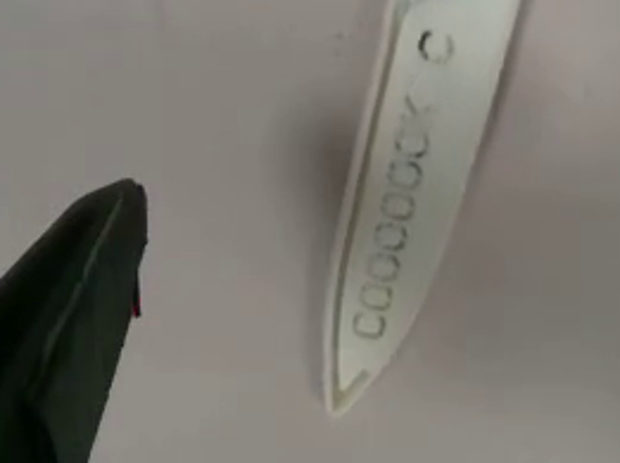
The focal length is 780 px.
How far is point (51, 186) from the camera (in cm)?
17.2
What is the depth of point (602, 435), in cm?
18.1
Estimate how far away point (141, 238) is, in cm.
12.2
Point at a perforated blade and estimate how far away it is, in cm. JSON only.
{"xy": [426, 157], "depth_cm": 16.9}
